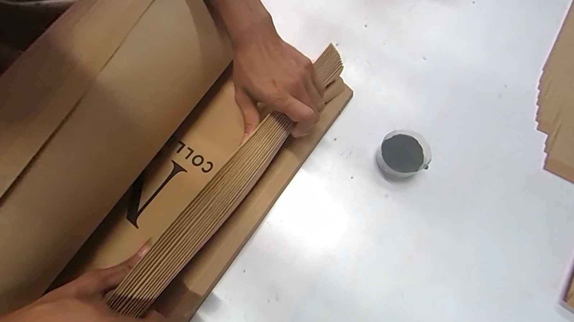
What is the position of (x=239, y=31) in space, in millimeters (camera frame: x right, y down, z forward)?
(-54, -146, 295)

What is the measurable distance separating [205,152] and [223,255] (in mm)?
143

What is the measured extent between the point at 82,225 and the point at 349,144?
0.351 m

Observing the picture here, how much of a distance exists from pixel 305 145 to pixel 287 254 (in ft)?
0.496

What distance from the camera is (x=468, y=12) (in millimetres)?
458

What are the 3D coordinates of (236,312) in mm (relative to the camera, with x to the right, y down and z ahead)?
(-63, 188, 325)

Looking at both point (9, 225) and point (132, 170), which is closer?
point (9, 225)

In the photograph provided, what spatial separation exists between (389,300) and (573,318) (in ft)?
0.679

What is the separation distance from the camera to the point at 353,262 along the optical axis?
1.110 ft

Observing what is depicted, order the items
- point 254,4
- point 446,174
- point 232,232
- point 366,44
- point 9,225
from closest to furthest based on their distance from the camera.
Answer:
1. point 9,225
2. point 254,4
3. point 232,232
4. point 446,174
5. point 366,44

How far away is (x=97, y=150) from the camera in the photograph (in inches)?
10.79

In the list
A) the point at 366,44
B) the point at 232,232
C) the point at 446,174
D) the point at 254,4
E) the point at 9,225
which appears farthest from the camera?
the point at 366,44

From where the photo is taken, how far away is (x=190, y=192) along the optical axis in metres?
0.359

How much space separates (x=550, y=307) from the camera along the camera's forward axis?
0.308m

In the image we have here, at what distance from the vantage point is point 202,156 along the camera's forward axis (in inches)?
14.62

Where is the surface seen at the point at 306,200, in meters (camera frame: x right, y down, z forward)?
(0.028, 0.057, 0.369)

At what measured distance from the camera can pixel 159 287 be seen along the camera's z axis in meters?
0.277

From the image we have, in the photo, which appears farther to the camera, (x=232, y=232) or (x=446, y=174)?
(x=446, y=174)

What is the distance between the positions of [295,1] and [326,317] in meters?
0.522

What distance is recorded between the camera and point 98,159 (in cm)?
27.9

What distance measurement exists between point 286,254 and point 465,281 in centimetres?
22.2

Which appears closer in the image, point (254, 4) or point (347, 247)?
point (254, 4)

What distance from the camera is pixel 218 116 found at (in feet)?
1.280
